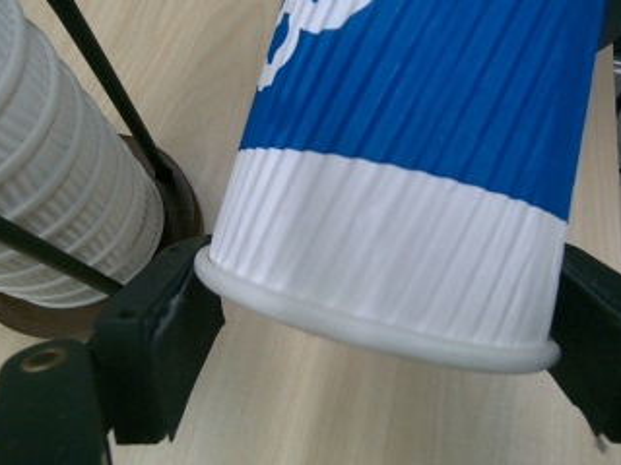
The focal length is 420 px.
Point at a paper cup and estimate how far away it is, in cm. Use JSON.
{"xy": [391, 231], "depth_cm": 6.1}
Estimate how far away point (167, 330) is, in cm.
7.2
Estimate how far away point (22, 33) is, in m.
0.106
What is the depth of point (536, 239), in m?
0.066
